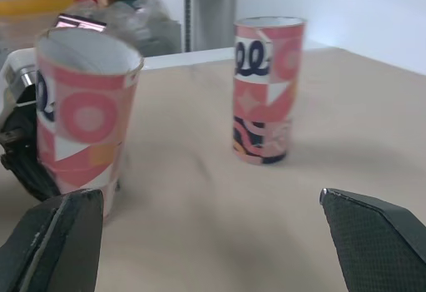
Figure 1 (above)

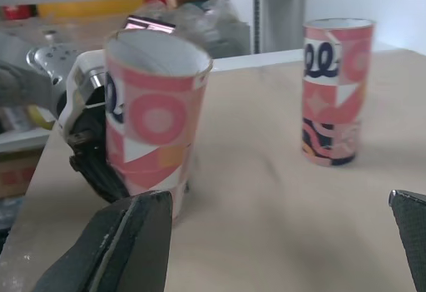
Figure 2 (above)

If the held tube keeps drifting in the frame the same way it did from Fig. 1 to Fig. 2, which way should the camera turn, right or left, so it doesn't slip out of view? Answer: Right.
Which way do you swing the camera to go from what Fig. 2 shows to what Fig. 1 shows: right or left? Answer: Right.
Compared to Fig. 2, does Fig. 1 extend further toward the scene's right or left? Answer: Right.
